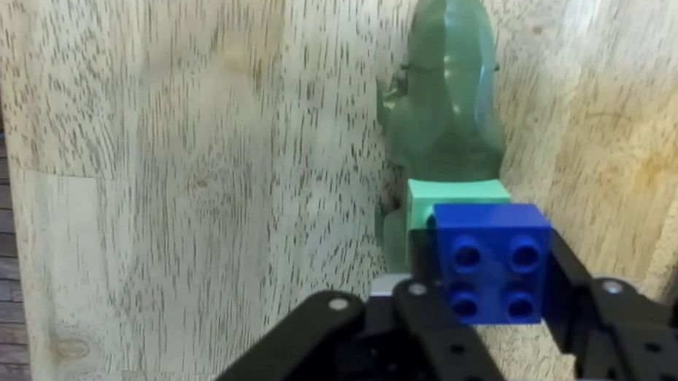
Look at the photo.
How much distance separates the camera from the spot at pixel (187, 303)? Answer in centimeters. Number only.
25.8
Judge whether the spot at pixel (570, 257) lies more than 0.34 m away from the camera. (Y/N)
N
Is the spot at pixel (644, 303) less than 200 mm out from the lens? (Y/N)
Y
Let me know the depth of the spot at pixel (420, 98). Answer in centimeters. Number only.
18.6
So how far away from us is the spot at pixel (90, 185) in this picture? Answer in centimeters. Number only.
23.6
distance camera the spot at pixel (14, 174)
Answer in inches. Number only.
9.3
